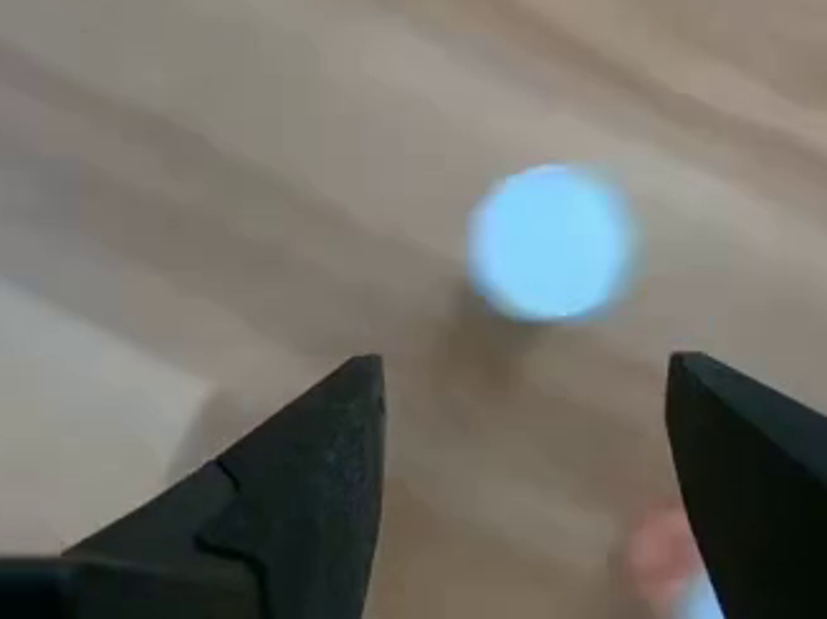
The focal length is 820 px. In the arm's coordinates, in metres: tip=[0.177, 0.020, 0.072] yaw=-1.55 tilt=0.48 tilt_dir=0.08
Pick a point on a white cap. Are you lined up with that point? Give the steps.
White cap: at (550, 233)
Spot straight below the gripper: (516, 367)
Gap right in the picture ≈ 0.003 m
Gap up in the picture ≈ 0.024 m
Picture right, in the arm's axes = (cos(yaw), sin(yaw)) = (cos(-1.55), sin(-1.55)) = (0.021, -1.000)
Picture up, in the arm's axes = (-sin(yaw), cos(yaw)) = (1.000, 0.021)
Move = gap right × picture right + gap up × picture up = 0.003 × (0.021, -1.000) + 0.024 × (1.000, 0.021) = (0.024, -0.002) m
New position = tip + move = (0.177, 0.020) + (0.024, -0.002) = (0.201, 0.018) m
Distance to move = √(0.024² + (-0.002)²) = 0.024 m
Lined up (within 0.02 m)? 0.024 ≥ 0.02, so no
